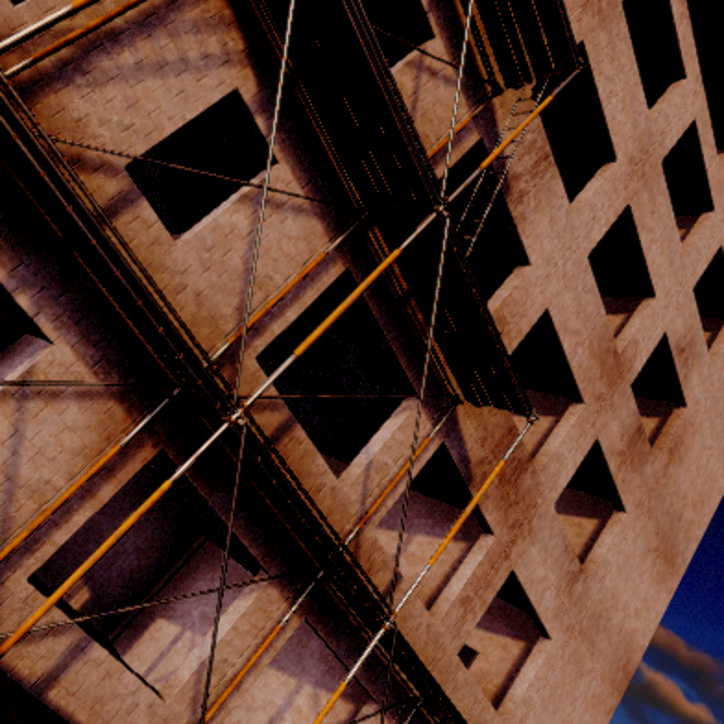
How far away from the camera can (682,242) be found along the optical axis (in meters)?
17.9

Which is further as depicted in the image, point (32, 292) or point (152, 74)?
point (152, 74)

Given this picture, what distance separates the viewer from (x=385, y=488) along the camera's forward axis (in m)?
10.6

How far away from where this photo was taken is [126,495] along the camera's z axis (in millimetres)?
15497

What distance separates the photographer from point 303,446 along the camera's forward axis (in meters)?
9.21

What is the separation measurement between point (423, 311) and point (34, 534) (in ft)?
21.8

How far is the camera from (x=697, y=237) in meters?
17.8

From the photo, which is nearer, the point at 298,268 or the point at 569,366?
the point at 298,268

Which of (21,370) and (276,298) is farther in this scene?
(276,298)

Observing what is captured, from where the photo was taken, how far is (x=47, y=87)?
604 cm

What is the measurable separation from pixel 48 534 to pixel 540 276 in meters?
10.4

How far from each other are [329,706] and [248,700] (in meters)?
6.12

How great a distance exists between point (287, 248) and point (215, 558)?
11.2 m

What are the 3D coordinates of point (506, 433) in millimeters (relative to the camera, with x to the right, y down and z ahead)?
(2869, 1427, 12832)

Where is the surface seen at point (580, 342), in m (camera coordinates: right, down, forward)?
(4.84, -0.48, 14.36)

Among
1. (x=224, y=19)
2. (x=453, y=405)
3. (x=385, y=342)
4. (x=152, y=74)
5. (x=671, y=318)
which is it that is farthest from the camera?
(x=671, y=318)

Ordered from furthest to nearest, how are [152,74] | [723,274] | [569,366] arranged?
[723,274] > [569,366] > [152,74]

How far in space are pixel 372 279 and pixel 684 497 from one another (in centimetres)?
1586

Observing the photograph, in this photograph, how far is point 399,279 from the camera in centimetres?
1019

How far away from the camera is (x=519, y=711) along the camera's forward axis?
14.5 metres

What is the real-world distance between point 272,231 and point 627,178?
10208 millimetres

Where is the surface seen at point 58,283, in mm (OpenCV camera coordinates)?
(-3545, -919, 6399)

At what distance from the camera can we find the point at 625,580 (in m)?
17.3
